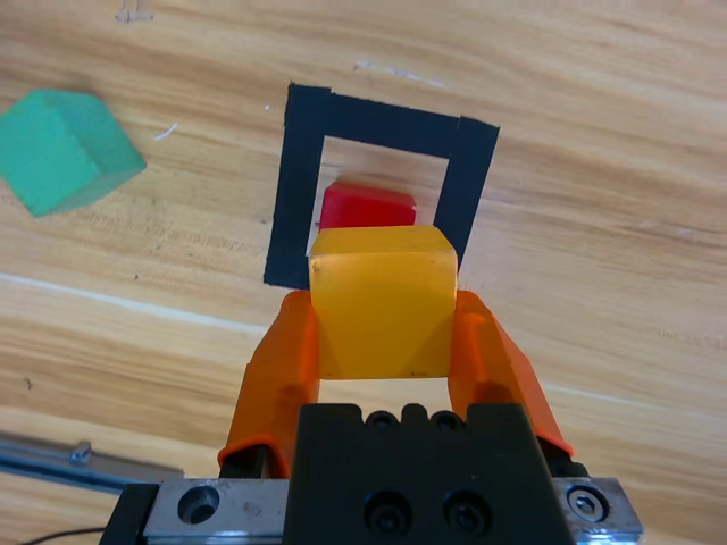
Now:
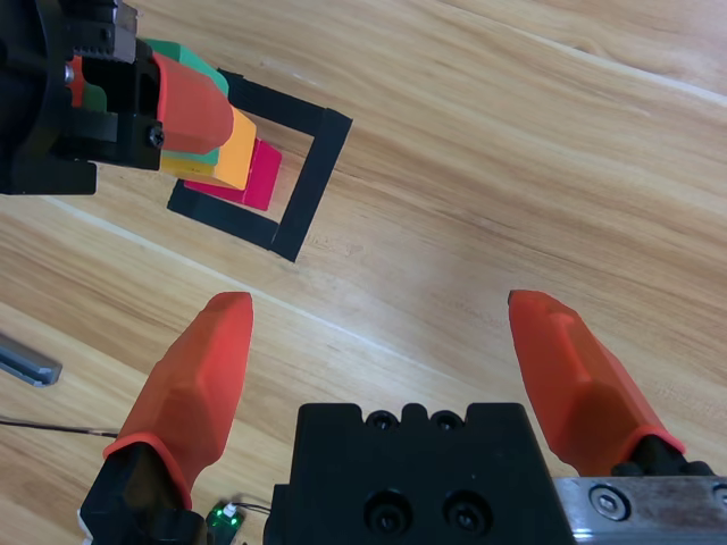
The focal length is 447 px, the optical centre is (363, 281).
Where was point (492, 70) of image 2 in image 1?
[696, 23]
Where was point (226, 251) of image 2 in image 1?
hidden
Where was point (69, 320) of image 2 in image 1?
[176, 426]
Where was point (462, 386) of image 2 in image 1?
[655, 410]
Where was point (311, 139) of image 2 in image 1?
[445, 162]
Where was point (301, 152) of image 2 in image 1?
[433, 183]
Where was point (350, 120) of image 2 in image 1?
[496, 129]
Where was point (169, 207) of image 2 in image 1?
[267, 280]
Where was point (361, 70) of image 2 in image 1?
[504, 54]
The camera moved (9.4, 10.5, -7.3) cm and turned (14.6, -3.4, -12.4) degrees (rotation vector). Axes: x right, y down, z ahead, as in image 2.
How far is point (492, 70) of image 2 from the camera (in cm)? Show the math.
Same point in image 1: (696, 23)
Lens distortion: small
Without the rotation = (696, 23) rotated by (-14.6, 3.4, 12.4) degrees = (742, 223)
Shift in x = 742 - 492 = 250 px
Pixels from centre = 742 - 363 = 379 px
Depth = (focal length · move right - pixels from centre · move ahead) / shift = (447 · 9.4 - 379 · (-7.3)) / 250 = (4201.8 - (-2766.7)) / 250 = 6968.5 / 250 = 27.9 cm
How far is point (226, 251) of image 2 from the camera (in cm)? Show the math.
Same point in image 1: hidden, so can't triangulate
Estimated depth ≈ 30.9 cm
